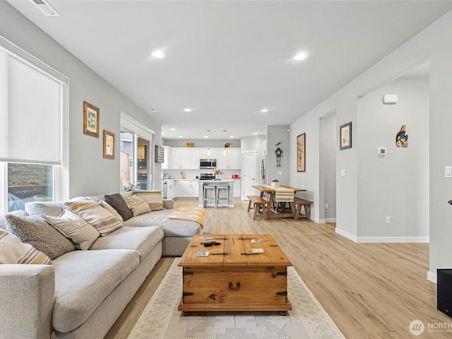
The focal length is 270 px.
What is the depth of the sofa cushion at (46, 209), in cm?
245.1
